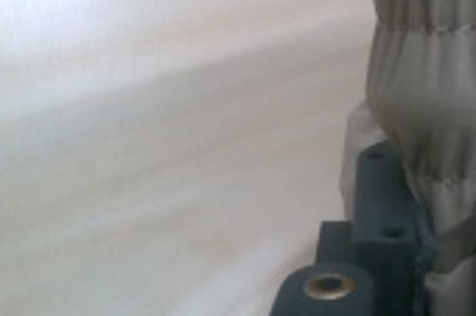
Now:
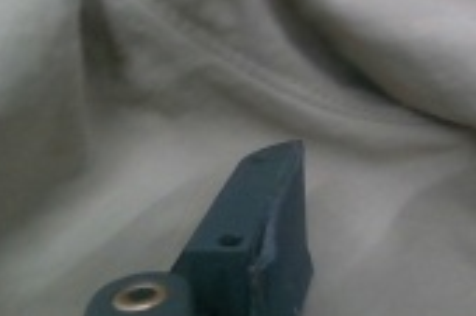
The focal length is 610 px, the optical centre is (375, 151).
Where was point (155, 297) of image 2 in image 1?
on the gripper
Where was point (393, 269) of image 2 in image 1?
out of view
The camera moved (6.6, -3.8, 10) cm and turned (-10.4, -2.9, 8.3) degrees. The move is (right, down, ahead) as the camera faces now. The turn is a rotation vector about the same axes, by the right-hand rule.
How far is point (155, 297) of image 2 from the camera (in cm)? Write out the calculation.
Same point in image 1: it moves with the camera, so can't triangulate
Depth ≈ 6.5 cm
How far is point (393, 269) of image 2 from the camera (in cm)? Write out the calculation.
Same point in image 1: out of view, so can't triangulate
Depth ≈ 9.9 cm
